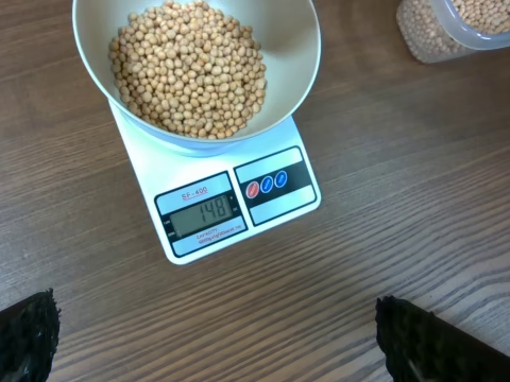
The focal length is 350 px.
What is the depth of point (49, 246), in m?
0.282
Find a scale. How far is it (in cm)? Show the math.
Location: (221, 195)
Endpoints: (140, 186), (297, 129)
Span in pixels = √((297 − 140)² + (186 − 129)²) = 167 px
True span ≈ 15.1 cm
Distance from the camera = focal length × true span ÷ span in pixels = 350 × 15.1 ÷ 167 = 31.6 cm
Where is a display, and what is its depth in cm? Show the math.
Location: (209, 212)
Endpoints: (173, 227), (228, 204)
Span in pixels = √((228 − 173)² + (227 − 204)²) = 60 px
True span ≈ 5.1 cm
Distance from the camera = focal length × true span ÷ span in pixels = 350 × 5.1 ÷ 60 = 29.7 cm
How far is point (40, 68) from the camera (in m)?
0.305
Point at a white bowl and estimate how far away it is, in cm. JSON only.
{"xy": [283, 19], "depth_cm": 27.6}
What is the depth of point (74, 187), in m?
0.294
